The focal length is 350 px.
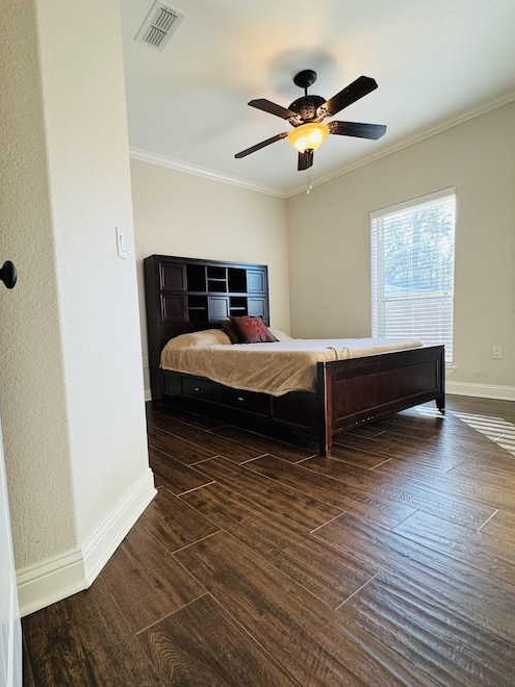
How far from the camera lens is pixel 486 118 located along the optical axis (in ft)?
11.1

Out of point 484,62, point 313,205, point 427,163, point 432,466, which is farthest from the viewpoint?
point 313,205

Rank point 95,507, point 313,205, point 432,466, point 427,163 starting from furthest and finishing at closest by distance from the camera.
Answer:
point 313,205 → point 427,163 → point 432,466 → point 95,507

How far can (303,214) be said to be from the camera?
4991 mm

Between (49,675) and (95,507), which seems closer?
(49,675)

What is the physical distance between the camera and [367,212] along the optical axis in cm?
426

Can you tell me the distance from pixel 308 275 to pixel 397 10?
289 centimetres

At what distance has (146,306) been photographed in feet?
12.4

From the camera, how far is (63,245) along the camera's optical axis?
1.03 metres

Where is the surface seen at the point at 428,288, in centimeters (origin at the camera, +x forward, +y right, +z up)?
(387, 179, 57)

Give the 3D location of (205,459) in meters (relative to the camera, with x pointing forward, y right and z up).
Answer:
(2.04, -0.32, -0.70)

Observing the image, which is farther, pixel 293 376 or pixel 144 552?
pixel 293 376

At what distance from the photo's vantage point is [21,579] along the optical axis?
0.88 meters

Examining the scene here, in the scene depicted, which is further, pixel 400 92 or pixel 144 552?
pixel 400 92

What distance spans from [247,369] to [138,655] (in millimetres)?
1855

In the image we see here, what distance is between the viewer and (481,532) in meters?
1.30

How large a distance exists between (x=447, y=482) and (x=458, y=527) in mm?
410

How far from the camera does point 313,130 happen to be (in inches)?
103

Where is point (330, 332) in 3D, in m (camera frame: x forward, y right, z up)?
(4.76, 0.95, 0.14)

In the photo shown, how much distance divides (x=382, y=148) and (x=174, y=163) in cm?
233

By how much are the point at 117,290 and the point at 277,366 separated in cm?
123

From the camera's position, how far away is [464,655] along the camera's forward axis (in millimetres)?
824

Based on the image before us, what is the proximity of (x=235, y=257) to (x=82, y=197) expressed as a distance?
3571 mm
